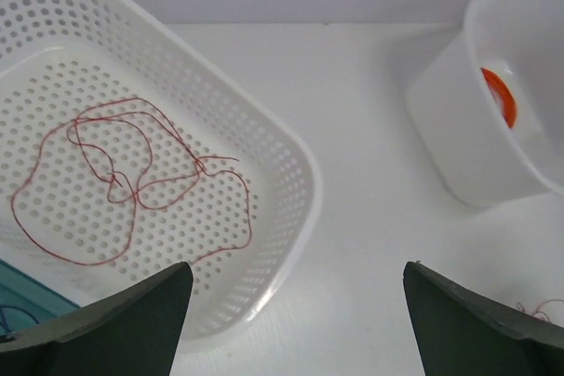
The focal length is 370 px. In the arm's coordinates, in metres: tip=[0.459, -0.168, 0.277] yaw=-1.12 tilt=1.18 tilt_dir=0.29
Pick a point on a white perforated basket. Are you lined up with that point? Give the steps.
White perforated basket: at (75, 55)
Spot straight below the gripper: (211, 304)
Gap right in the image ≈ -0.159 m
Gap up in the image ≈ 0.257 m
Image right, in the arm's axes = (cos(yaw), sin(yaw)) = (cos(-1.12), sin(-1.12)) = (0.436, -0.900)
Image up, in the arm's axes = (-sin(yaw), cos(yaw)) = (0.900, 0.436)
Move = gap right × image right + gap up × image up = -0.159 × (0.436, -0.900) + 0.257 × (0.900, 0.436) = (0.162, 0.255) m
Target = tip + move = (0.459, -0.168) + (0.162, 0.255) = (0.621, 0.087) m
Distance to move = √(0.162² + 0.255²) = 0.302 m
Lined up (within 0.02 m)? 0.302 ≥ 0.02, so no
